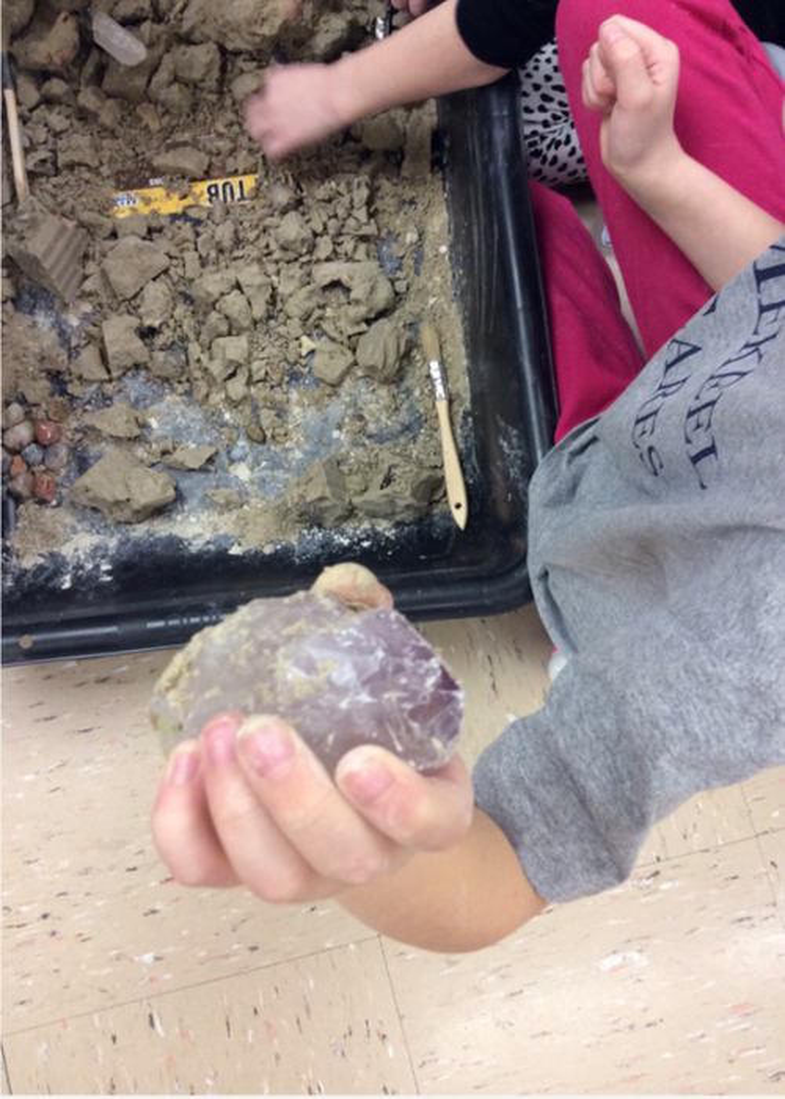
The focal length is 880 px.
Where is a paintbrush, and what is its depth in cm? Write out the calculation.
Location: (445, 427)
Endpoints: (427, 322), (463, 529)
Apparent size = sqrt((463 - 427)^2 + (529 - 322)^2) = 210 px
True size ≈ 13.2 cm
Distance from the camera = focal length * true size / apparent size = 880 * 13.2 / 210 = 55.3 cm
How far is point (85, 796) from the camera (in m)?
0.591
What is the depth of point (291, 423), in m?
0.585
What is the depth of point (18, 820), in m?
0.585
